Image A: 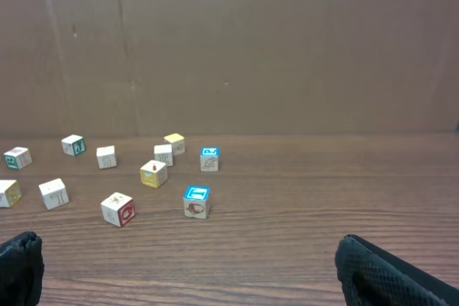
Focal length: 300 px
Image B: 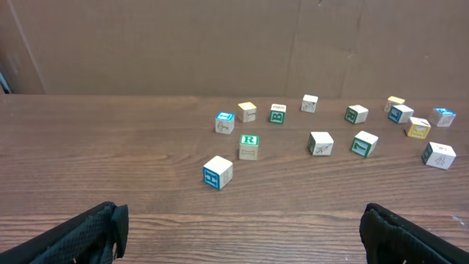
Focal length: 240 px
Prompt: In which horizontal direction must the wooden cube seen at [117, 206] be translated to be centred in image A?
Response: right

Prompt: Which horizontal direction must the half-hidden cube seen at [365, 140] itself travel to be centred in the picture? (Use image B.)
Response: left

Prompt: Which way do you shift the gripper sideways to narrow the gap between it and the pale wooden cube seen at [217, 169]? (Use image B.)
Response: left

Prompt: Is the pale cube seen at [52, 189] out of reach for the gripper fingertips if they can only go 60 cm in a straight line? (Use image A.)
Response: no

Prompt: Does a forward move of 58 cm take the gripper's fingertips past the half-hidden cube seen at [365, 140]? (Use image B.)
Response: yes

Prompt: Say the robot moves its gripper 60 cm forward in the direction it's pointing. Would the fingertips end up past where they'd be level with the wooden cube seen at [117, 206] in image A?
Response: yes

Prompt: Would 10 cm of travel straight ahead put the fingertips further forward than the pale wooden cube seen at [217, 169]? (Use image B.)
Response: no

